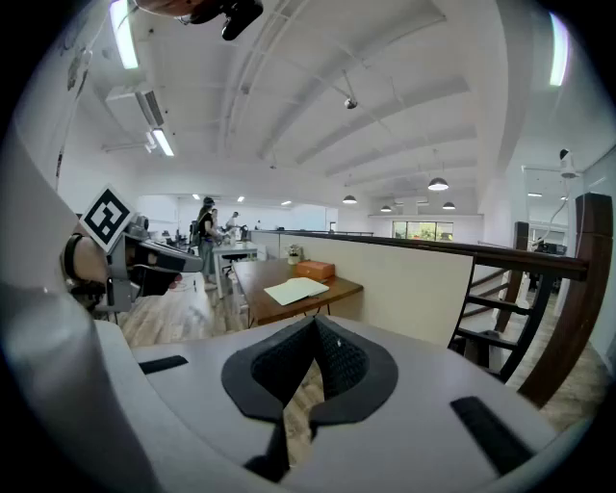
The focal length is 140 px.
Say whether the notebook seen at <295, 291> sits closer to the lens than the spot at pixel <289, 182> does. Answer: yes
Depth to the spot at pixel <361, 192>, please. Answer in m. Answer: 6.05 metres
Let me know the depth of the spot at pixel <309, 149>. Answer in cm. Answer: 406 centimetres
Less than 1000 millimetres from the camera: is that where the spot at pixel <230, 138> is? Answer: no
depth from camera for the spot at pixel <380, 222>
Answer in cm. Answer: 586 centimetres
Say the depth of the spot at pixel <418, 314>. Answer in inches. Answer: 22 inches
